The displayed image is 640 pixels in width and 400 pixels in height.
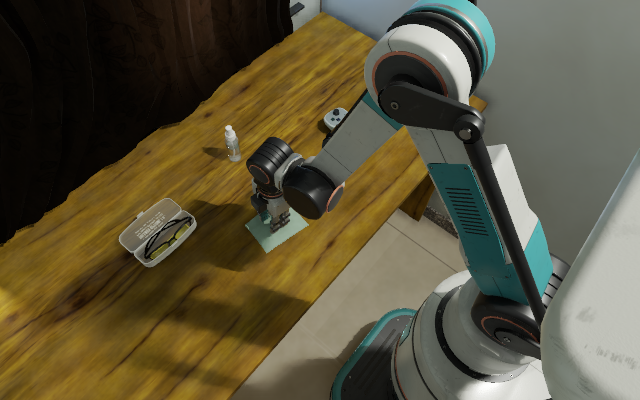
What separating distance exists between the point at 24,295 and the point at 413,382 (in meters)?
0.872

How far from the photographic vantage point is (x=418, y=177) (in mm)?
1155

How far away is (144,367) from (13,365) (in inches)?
10.52

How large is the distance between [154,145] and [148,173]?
0.094m

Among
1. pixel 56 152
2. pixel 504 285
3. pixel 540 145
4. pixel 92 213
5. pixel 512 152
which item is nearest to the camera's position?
pixel 504 285

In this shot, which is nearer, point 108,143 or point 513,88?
point 108,143

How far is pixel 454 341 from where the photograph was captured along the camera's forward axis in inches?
29.74

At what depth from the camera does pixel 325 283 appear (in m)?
0.993

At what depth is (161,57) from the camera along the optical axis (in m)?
1.044

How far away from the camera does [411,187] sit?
113.8cm

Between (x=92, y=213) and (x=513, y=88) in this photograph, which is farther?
(x=513, y=88)

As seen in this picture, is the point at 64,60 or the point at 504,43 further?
the point at 504,43

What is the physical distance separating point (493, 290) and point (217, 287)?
0.611 meters

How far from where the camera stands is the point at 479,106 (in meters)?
1.297

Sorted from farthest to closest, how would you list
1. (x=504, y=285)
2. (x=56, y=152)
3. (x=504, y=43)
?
(x=504, y=43)
(x=56, y=152)
(x=504, y=285)

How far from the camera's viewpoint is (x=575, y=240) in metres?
1.461

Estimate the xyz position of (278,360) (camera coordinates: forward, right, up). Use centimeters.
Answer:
(161.5, -15.6, -60.4)

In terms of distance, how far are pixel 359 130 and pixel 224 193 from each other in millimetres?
586

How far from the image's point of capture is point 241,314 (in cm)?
95.0

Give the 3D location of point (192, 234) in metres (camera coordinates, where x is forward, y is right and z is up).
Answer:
(1.048, -0.311, -0.084)

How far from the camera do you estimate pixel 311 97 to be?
4.254 ft

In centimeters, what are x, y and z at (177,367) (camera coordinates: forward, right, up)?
(88.9, -29.5, -34.7)

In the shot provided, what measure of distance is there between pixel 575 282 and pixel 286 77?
4.291 ft
